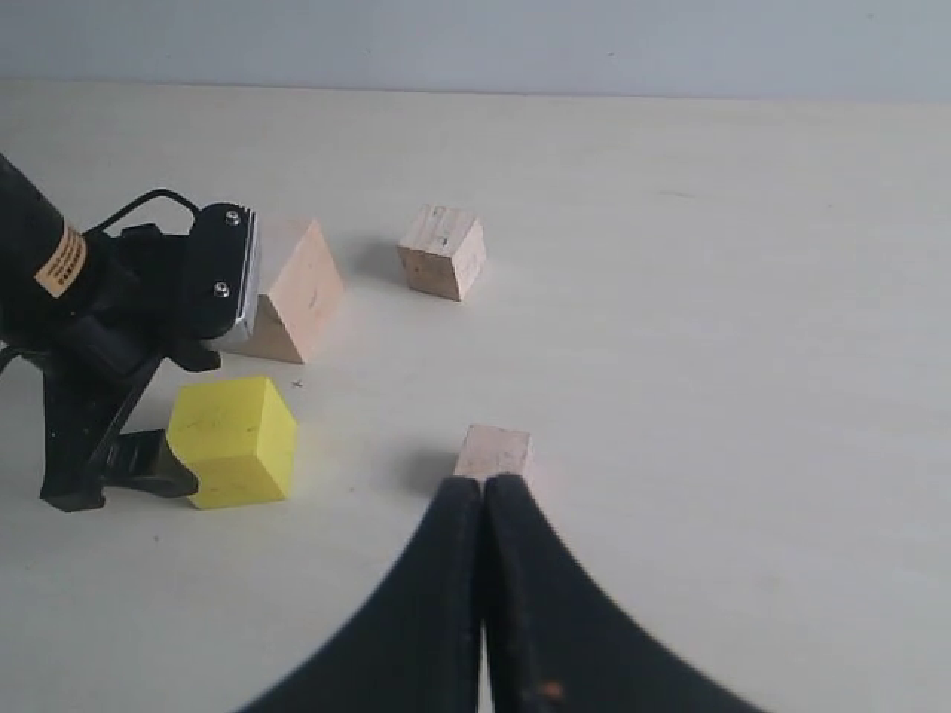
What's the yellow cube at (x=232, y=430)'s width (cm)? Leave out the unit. 8.2
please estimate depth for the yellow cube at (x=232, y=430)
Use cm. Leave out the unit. 45.0
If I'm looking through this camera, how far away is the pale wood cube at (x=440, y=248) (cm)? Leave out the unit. 54.5
